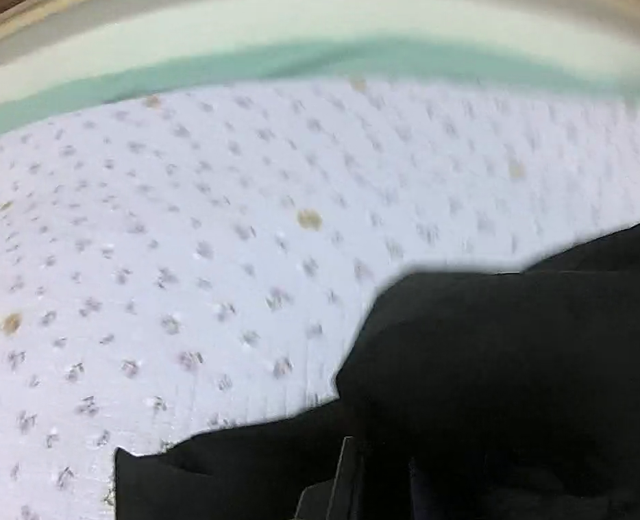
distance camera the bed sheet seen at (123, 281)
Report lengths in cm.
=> 29.1 cm
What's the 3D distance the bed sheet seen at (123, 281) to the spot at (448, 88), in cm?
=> 38.8 cm
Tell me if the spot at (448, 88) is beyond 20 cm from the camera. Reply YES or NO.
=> YES
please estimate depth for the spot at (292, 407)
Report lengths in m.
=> 0.218 m
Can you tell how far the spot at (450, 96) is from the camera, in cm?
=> 43.6 cm
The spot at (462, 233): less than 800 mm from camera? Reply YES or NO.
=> YES
